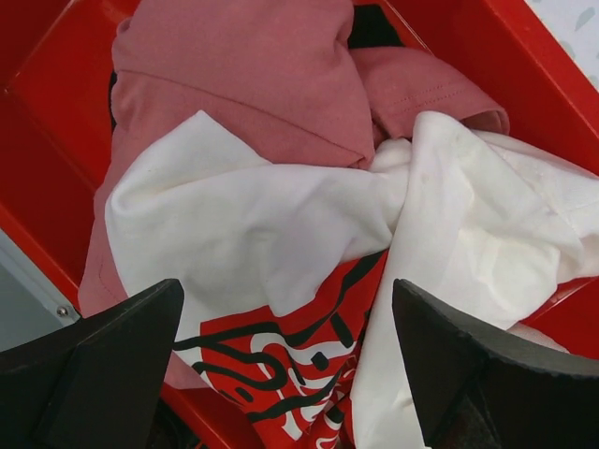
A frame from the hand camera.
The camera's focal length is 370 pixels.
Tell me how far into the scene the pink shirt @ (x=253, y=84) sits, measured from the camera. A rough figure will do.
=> Roughly 16 cm.
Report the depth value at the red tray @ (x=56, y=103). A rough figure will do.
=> Roughly 28 cm.
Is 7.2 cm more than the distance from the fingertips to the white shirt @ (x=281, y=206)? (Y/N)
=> Y.
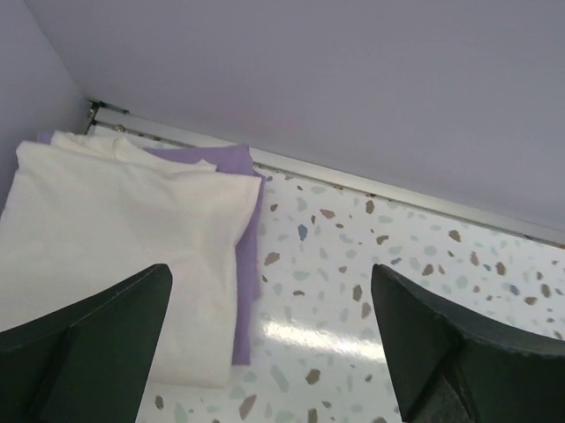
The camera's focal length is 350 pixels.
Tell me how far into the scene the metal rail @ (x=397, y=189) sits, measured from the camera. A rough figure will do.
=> Roughly 50 cm.
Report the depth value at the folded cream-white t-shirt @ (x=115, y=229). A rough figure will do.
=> Roughly 36 cm.
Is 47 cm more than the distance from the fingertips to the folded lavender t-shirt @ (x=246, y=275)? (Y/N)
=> Y.
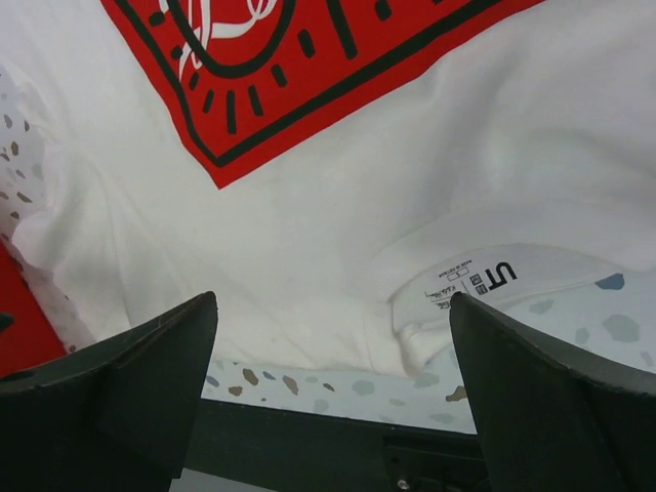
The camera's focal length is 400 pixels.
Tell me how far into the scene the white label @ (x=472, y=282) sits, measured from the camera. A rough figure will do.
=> Roughly 23 cm.
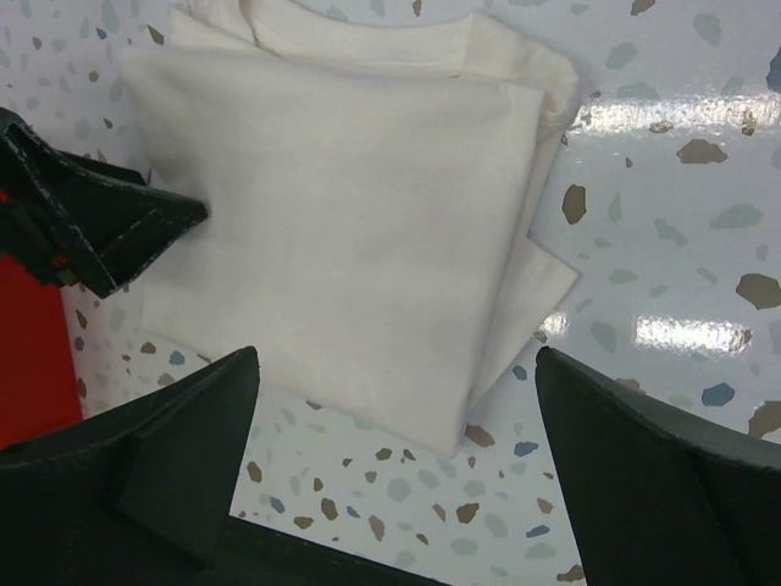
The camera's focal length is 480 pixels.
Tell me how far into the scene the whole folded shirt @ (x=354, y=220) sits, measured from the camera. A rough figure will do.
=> Roughly 27 cm.
